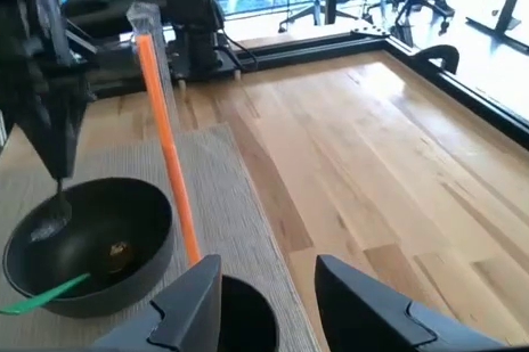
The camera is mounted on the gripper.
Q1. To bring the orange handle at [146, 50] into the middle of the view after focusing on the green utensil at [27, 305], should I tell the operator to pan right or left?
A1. right

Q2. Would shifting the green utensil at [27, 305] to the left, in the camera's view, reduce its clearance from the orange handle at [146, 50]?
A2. no

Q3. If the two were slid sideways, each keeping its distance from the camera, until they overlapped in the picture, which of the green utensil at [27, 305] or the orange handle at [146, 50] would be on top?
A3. the orange handle

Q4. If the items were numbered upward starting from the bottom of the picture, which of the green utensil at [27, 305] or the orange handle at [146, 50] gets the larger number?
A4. the orange handle

